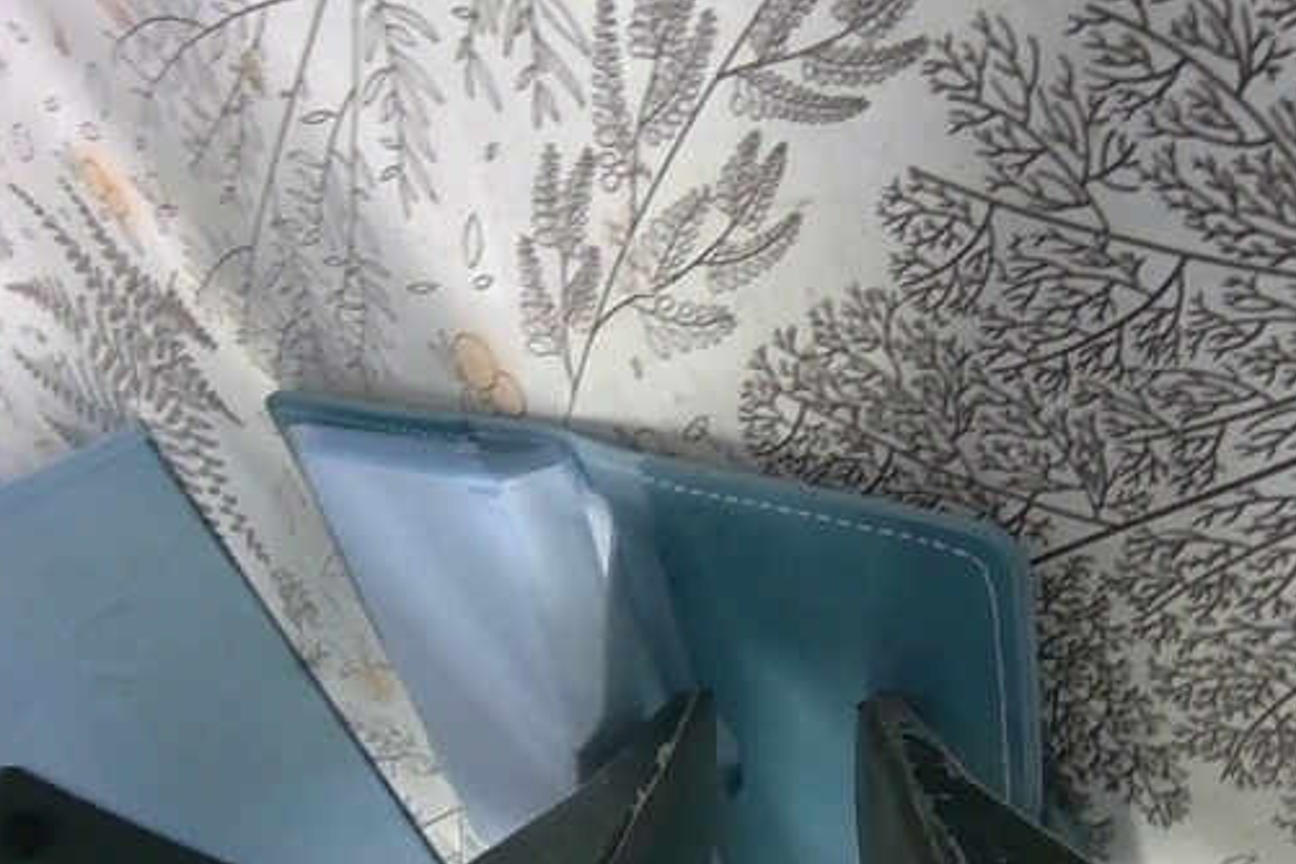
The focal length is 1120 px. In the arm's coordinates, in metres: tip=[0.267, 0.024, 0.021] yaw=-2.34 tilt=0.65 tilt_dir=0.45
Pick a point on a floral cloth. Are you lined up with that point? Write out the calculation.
Floral cloth: pixel (1292, 265)
Going straight down, the gripper lands at: (838, 652)
Offset right in the image: about 0.044 m
Offset up in the image: about 0.066 m
Image right, in the arm's axes = (cos(yaw), sin(yaw)) = (cos(-2.34), sin(-2.34)) = (-0.696, -0.718)
Image up, in the arm's axes = (-sin(yaw), cos(yaw)) = (0.718, -0.696)
Move = offset right * image right + offset up * image up = 0.044 * (-0.696, -0.718) + 0.066 * (0.718, -0.696) = (0.017, -0.078) m
New position = tip + move = (0.267, 0.024) + (0.017, -0.078) = (0.284, -0.054) m
Distance to move = sqrt(0.017^2 + (-0.078)^2) = 0.080 m
Lined up (within 0.02 m)? 0.080 >= 0.02, so no
